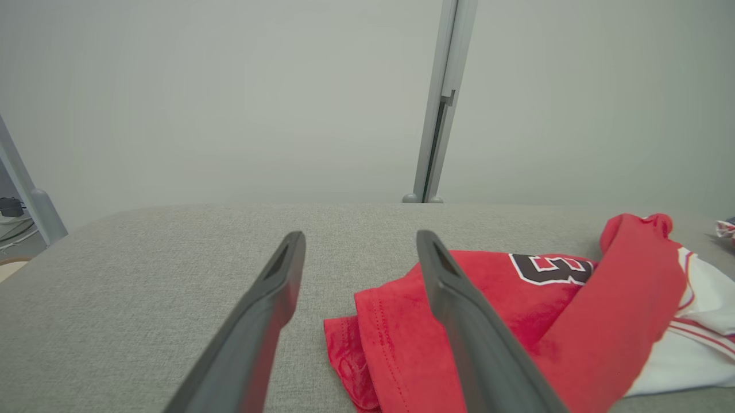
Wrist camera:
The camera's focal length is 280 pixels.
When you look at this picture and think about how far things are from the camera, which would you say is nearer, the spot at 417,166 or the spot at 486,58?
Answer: the spot at 486,58
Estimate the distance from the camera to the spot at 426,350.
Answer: 179 millimetres
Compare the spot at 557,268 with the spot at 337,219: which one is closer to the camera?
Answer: the spot at 557,268
